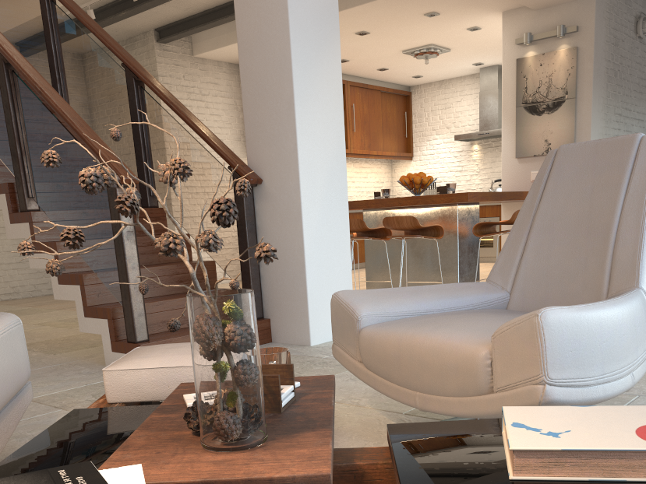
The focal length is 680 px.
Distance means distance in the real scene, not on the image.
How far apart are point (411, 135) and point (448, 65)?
1661mm

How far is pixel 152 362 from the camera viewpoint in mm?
1913

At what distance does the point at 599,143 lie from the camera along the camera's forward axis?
97.3 inches

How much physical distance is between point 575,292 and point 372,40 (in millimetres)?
6921

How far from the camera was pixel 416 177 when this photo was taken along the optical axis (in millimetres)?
6218

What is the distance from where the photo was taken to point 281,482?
1.03 metres

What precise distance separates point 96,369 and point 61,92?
2.70 m

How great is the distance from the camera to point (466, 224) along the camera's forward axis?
19.7ft

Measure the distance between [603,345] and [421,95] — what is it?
1040 cm

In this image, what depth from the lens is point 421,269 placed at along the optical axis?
6.18 meters

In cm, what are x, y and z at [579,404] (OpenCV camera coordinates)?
(66, 41, 168)

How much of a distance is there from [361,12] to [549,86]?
2085 mm

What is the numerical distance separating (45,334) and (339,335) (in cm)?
385

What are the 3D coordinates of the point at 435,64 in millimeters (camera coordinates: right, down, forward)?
(1603, -2450, 10303)

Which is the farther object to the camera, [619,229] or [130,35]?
[130,35]

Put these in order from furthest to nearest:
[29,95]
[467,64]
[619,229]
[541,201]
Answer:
[467,64], [29,95], [541,201], [619,229]

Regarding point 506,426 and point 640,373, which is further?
point 640,373

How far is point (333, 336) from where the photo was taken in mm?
2447

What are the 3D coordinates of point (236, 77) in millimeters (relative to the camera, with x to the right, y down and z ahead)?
(-1130, -2107, 9653)

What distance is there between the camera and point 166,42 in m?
8.77

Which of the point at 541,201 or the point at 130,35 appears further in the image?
the point at 130,35

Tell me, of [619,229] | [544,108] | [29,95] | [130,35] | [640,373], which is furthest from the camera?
[130,35]

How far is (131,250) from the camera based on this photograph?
3.80 metres
